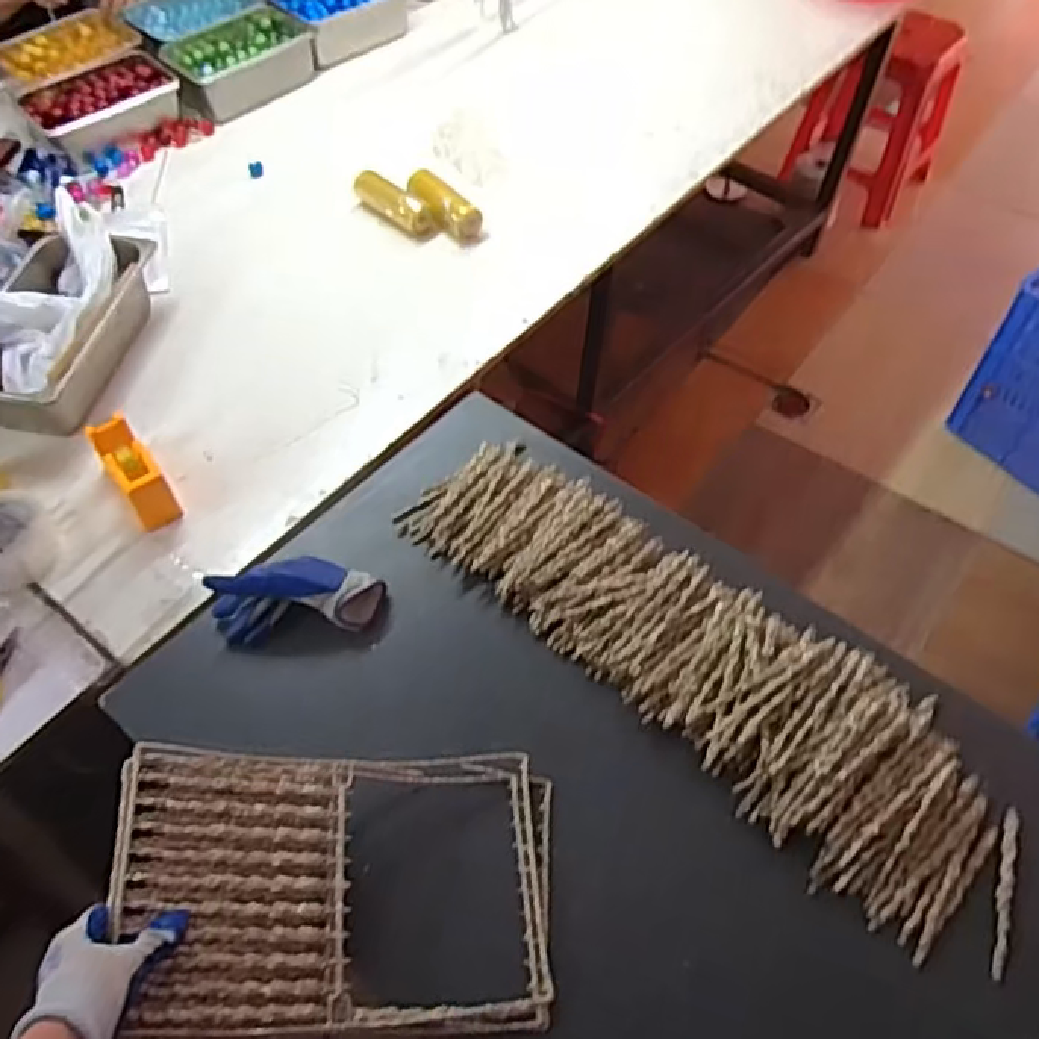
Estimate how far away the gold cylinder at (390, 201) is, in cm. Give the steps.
Endpoints: (354, 180), (437, 233)
Physical size ≈ 15.5 cm
Size in pixels = sqrt((437 - 354)^2 + (233 - 180)^2) = 98 px
Focal length ≈ 890 px
Depth = focal length * physical size / size in pixels = 890 * 15.5 / 98 = 140.8 cm
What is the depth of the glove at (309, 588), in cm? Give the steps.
Endpoints: (211, 609), (386, 588)
Physical size ≈ 19.2 cm
Size in pixels = sqrt((386 - 211)^2 + (609 - 588)^2) = 176 px
Depth = focal length * physical size / size in pixels = 890 * 19.2 / 176 = 97.1 cm
